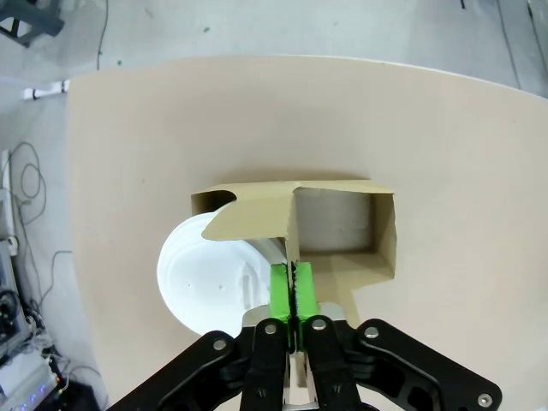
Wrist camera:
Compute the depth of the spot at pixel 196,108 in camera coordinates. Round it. 34 centimetres.
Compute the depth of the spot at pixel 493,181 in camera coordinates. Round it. 33 centimetres.
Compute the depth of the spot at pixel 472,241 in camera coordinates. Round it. 34 centimetres.
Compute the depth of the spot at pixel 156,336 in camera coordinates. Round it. 39 centimetres.
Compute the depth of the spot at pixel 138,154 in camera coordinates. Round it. 35 centimetres.
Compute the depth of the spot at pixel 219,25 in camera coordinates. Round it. 112 centimetres.
